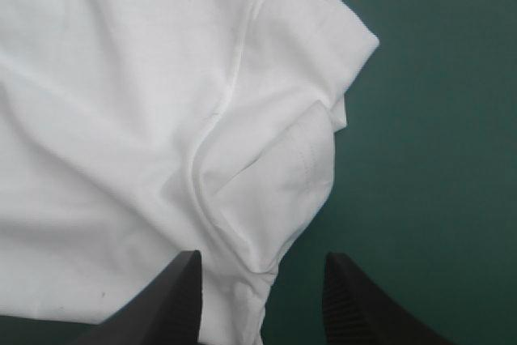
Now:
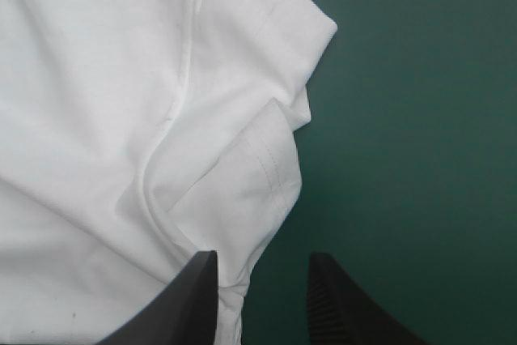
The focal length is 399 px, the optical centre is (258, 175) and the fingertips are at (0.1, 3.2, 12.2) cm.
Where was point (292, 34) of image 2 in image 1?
[339, 45]
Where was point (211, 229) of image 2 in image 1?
[250, 216]
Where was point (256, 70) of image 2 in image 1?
[302, 75]
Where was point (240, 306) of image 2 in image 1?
[266, 295]
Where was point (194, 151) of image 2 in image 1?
[239, 143]
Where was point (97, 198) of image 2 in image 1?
[144, 180]
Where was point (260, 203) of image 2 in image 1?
[296, 197]
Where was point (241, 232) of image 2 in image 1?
[277, 221]
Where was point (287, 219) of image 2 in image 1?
[317, 216]
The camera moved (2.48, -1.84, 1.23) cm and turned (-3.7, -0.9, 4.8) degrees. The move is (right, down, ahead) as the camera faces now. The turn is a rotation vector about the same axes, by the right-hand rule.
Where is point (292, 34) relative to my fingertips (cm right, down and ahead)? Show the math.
Same point in image 1: (339, 45)
Lens distortion: small
With the camera's turn undone = (339, 45) rotated by (3.7, 0.9, -4.8) degrees = (335, 9)
Disparity in x = 335 - 292 = 43 px
Pixels from centre = 335 - 258 = 77 px
Depth = (focal length · move right - pixels from centre · move ahead) / disparity = (399 · 2.48 - 77 · 1.23) / 43 = (989.52 - 94.71) / 43 = 894.81 / 43 = 20.8 cm
Right of the camera = (x - centre x) · depth / focal length = (292 - 258) · 20.8 / 399 = 1.8 cm
Down from the camera = (y - centre y) · depth / focal length = (34 - 175) · 20.8 / 399 = -7.4 cm
Offset = (right, down, depth) - fingertips = (1.8, -7.4, 20.8) - (0.1, 3.2, 12.2) = (1.7, -10.6, 8.6) cm
Between the fingers? no
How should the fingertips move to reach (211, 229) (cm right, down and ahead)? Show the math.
Same point in image 1: (250, 216)
Lens distortion: small
With the camera's turn undone = (250, 216) rotated by (3.7, 0.9, -4.8) degrees = (259, 190)
Disparity in x = 259 - 211 = 48 px
Pixels from centre = 259 - 258 = 1 px
Depth = (focal length · move right - pixels from centre · move ahead) / disparity = (399 · 2.48 - 1 · 1.23) / 48 = (989.52 - 1.23) / 48 = 988.29 / 48 = 20.6 cm
Right of the camera = (x - centre x) · depth / focal length = (211 - 258) · 20.6 / 399 = -2.4 cm
Down from the camera = (y - centre y) · depth / focal length = (229 - 175) · 20.6 / 399 = 2.8 cm
Offset = (right, down, depth) - fingertips = (-2.4, 2.8, 20.6) - (0.1, 3.2, 12.2) = (-2.5, -0.4, 8.4) cm
Between the fingers? no
